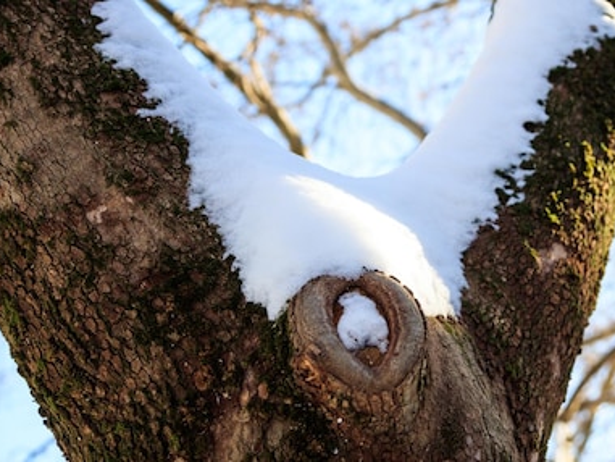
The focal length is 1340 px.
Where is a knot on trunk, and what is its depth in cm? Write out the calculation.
Pixel: (362, 369)
Edges: (322, 277), (397, 430)
Apparent size = √((397 - 322)² + (430 - 277)²) = 170 px
Real size ≈ 15.0 cm
Depth = focal length × real size / apparent size = 1340 × 15.0 / 170 = 118.2 cm
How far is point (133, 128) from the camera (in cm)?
131.0
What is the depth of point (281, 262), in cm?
125.0
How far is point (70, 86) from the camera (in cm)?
131.0
